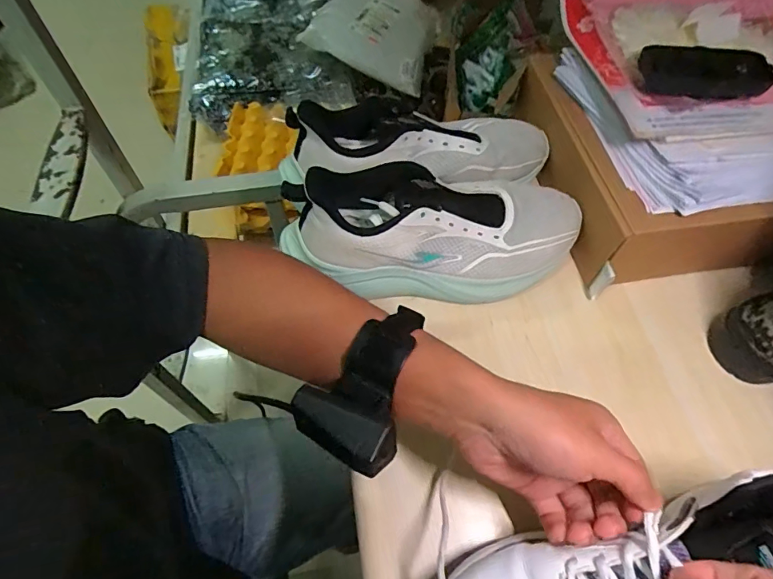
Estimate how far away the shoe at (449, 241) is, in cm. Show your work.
Edges: (285, 227), (575, 241)
Real size across the view ≈ 26.3 cm
Size in pixels = sqrt((575 - 285)^2 + (241 - 227)^2) = 290 px
Focal length ≈ 450 px
Depth = focal length * real size / size in pixels = 450 * 26.3 / 290 = 40.8 cm
